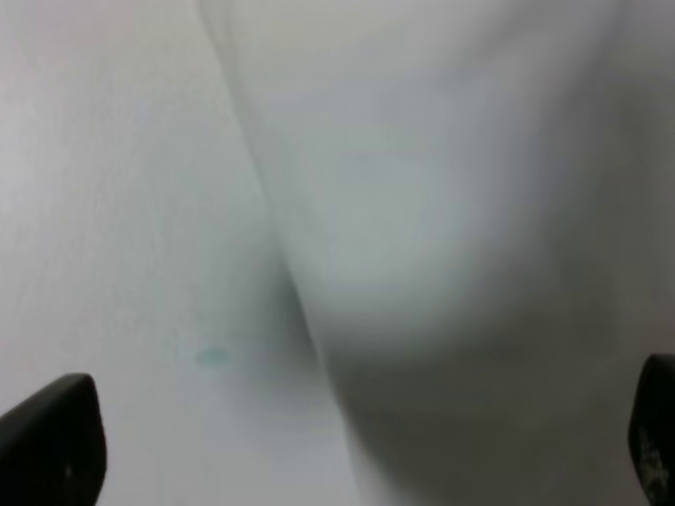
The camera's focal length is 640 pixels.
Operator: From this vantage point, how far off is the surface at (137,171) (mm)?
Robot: Roughly 196 mm.
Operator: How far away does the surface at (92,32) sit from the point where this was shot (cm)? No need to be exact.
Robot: Roughly 19 cm.
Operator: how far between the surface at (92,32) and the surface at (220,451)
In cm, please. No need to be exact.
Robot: Roughly 14 cm.
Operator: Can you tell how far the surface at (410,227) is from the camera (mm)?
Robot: Roughly 210 mm.
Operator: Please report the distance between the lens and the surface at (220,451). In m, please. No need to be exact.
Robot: Roughly 0.22 m.
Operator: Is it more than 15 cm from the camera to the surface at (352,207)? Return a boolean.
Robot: True
